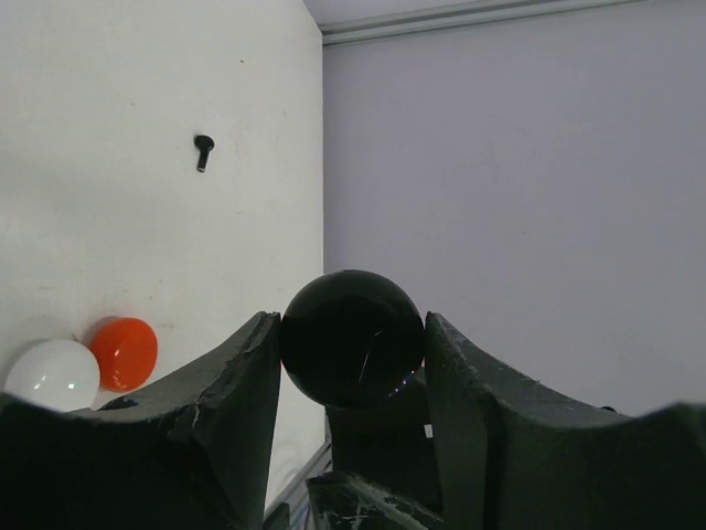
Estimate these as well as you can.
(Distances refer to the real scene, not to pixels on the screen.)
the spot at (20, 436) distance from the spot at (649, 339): 783mm
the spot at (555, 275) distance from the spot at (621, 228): 121mm
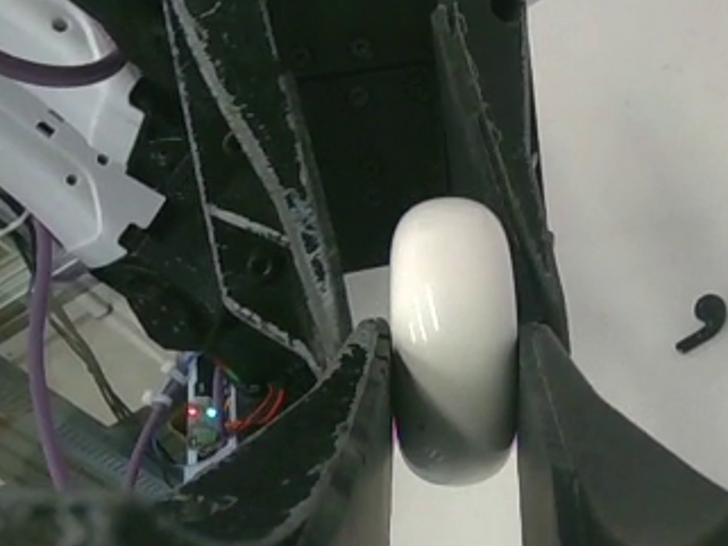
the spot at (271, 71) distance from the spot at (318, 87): 33mm
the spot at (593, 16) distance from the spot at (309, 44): 467mm
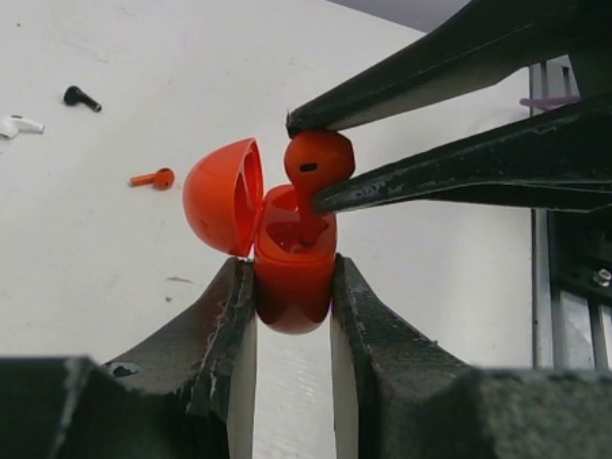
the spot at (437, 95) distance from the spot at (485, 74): 12mm
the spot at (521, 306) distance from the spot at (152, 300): 258mm
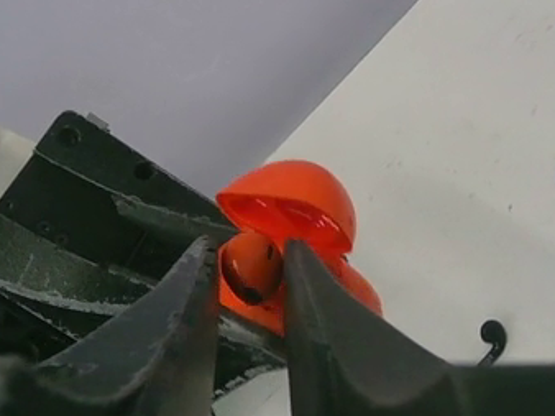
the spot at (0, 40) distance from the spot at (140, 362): 624mm
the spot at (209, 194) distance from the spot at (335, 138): 212mm
